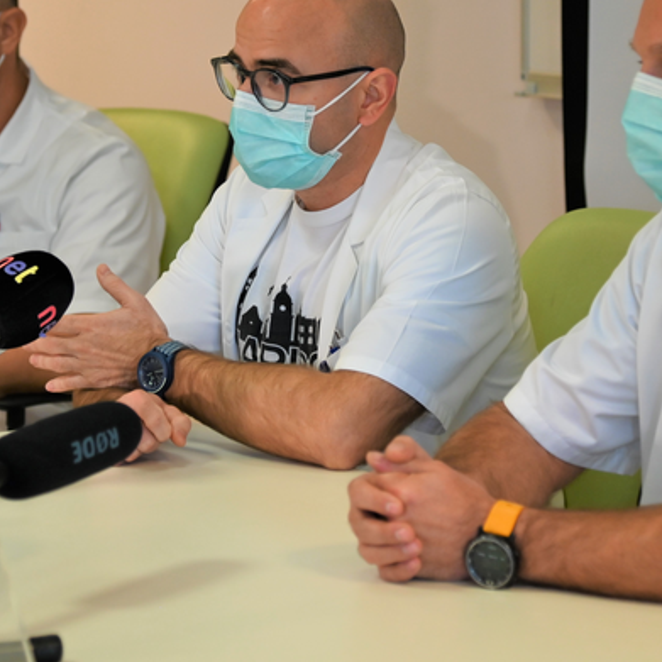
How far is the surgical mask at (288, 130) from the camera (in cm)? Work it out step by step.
Opposite edges: (248, 177), (362, 75)
Actual size: about 16.0 cm
Size in pixels = sqrt((362 - 248)^2 + (177 - 75)^2) = 153 px
Focal length: about 3620 px
Depth = focal length * actual size / size in pixels = 3620 * 16.0 / 153 = 378.6 cm
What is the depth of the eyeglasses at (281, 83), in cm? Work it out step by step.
Opposite edges: (215, 57), (367, 71)
Actual size: about 16.1 cm
Size in pixels = sqrt((367 - 215)^2 + (71 - 57)^2) = 153 px
Depth = focal length * actual size / size in pixels = 3620 * 16.1 / 153 = 380.9 cm
